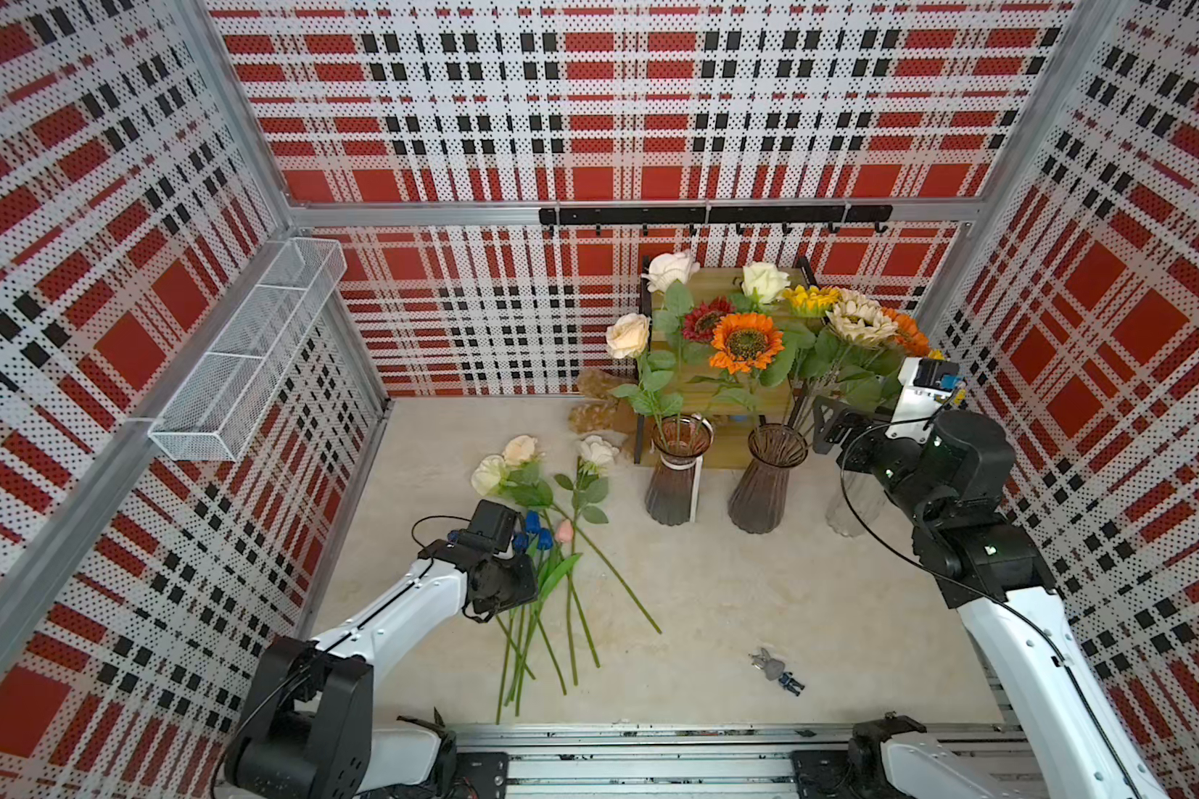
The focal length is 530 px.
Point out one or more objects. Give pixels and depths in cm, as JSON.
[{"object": "red gerbera flower", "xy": [698, 320], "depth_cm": 79.2}, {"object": "pale pink rose flower", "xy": [672, 272], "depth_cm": 79.6}, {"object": "white rose flower", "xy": [764, 282], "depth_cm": 80.1}, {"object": "large cream sunflower", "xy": [856, 315], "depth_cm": 75.6}, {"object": "wooden two-tier shelf", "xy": [721, 354], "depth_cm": 70.6}, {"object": "dark ribbed glass vase", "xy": [757, 504], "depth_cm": 95.7}]
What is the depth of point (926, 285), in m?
1.052
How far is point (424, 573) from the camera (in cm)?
58.9
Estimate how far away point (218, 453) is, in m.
0.639
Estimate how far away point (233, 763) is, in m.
0.424
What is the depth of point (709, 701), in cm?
82.4
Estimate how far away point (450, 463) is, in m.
1.126
